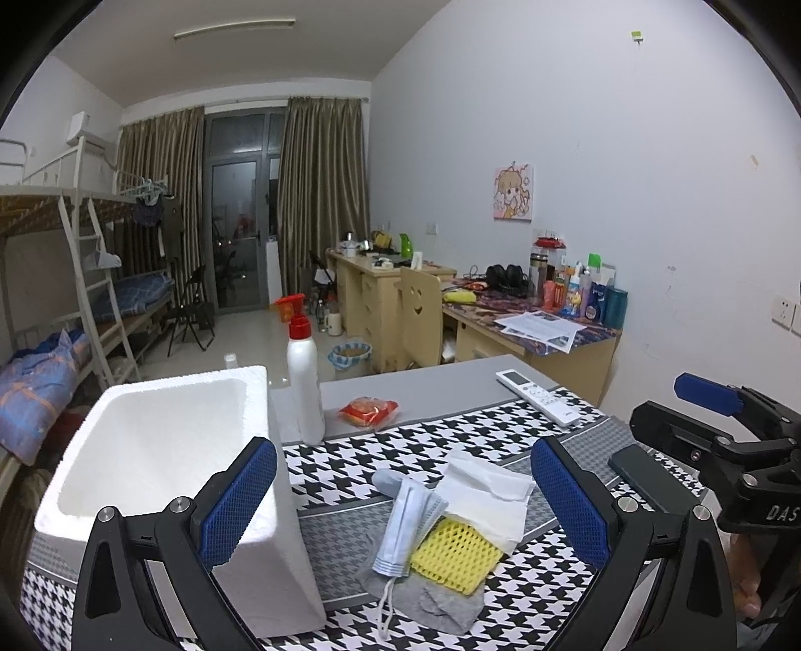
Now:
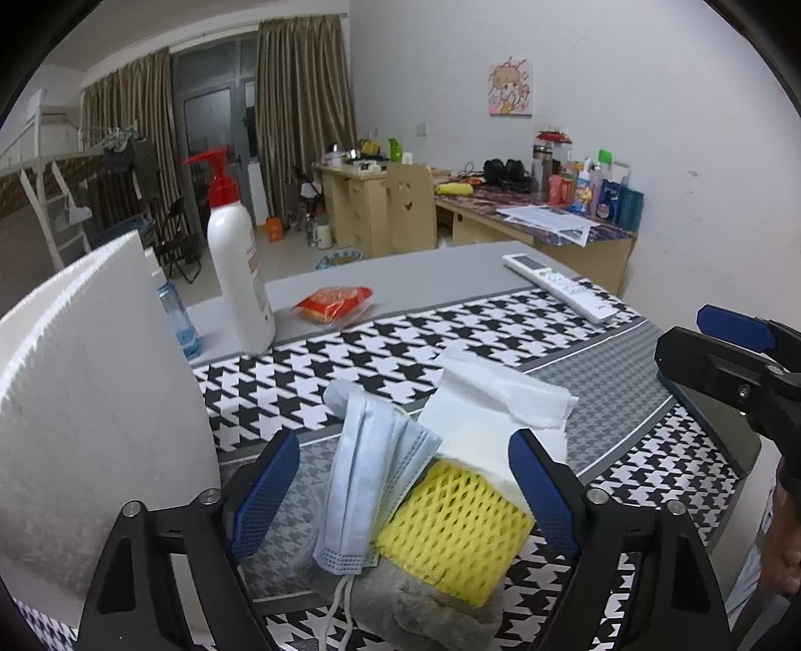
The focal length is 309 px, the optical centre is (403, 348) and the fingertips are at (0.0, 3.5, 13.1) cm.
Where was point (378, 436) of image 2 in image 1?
[417, 498]
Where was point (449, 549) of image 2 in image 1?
[451, 563]
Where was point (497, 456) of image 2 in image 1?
[481, 516]
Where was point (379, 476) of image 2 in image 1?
[416, 519]
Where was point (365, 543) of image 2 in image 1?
[405, 558]
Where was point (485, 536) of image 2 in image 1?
[472, 558]
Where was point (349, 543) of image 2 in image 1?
[397, 557]
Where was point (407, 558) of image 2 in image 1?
[428, 567]
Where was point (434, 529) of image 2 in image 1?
[442, 554]
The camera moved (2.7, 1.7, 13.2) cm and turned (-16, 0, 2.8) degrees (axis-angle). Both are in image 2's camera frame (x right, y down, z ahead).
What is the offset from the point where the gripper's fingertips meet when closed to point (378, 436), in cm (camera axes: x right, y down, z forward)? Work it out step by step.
Same point in image 1: (417, 498)
Lens distortion: too large to triangulate
Depth ≈ 13.1 cm
Right of the camera = (x − centre x) × depth / focal length = (378 − 403) × 13.1 / 309 = -1.1 cm
Down from the camera = (y − centre y) × depth / focal length = (436 − 348) × 13.1 / 309 = 3.7 cm
From the fingertips = (right, down, depth) − fingertips = (-1.1, 3.7, 13.1) − (0.0, 3.5, 13.1) = (-1.1, 0.2, 0.0) cm
Would the fingertips close on that exact spot? yes
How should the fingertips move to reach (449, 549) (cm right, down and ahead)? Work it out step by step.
Same point in image 1: (451, 563)
Lens distortion: too large to triangulate
Depth ≈ 12.8 cm
Right of the camera ≈ 2.3 cm
Down from the camera ≈ 9.9 cm
From the fingertips = (right, down, depth) − fingertips = (2.3, 9.9, 12.8) − (0.0, 3.5, 13.1) = (2.3, 6.4, -0.3) cm
Would the fingertips close on that exact spot? no
